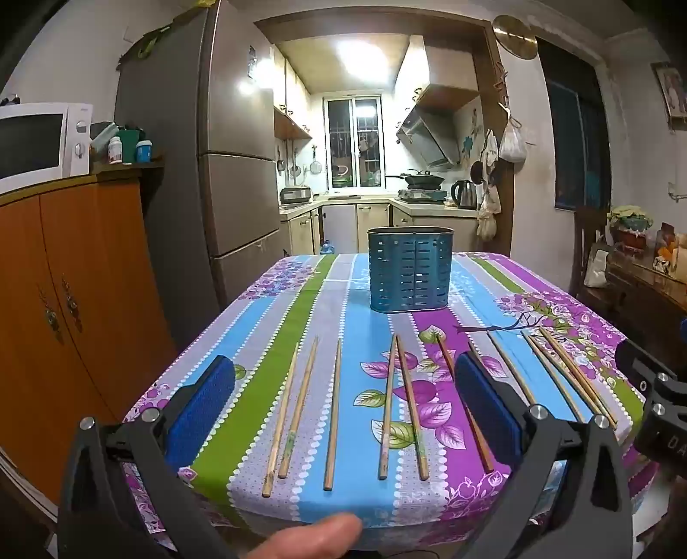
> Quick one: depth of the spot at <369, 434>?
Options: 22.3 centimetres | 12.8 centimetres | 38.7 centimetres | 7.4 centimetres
22.3 centimetres
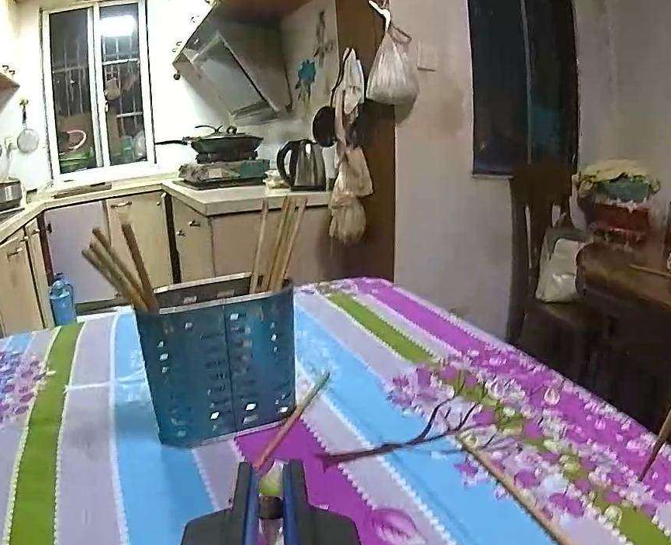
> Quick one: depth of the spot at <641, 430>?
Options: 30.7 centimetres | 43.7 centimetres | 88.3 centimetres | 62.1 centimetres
43.7 centimetres
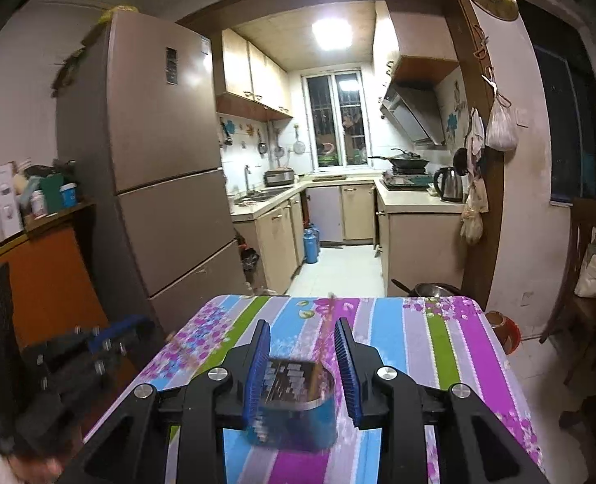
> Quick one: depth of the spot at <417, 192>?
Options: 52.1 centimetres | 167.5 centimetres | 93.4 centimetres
167.5 centimetres
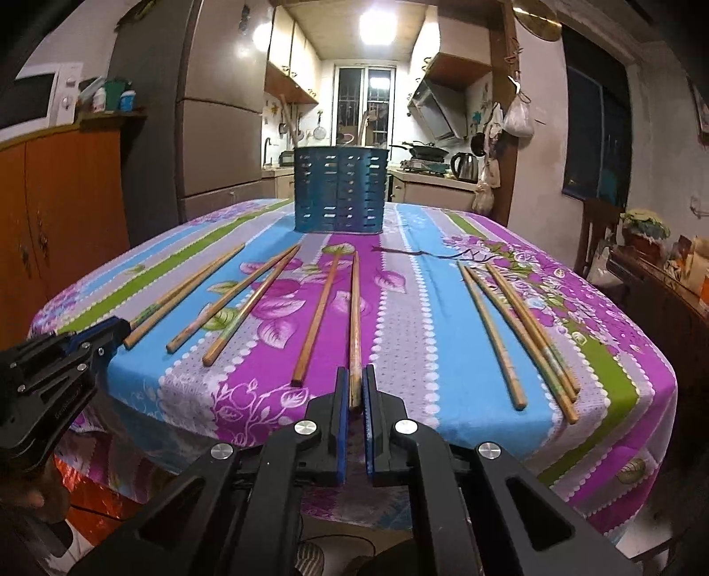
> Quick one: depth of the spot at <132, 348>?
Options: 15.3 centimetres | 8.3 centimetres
15.3 centimetres
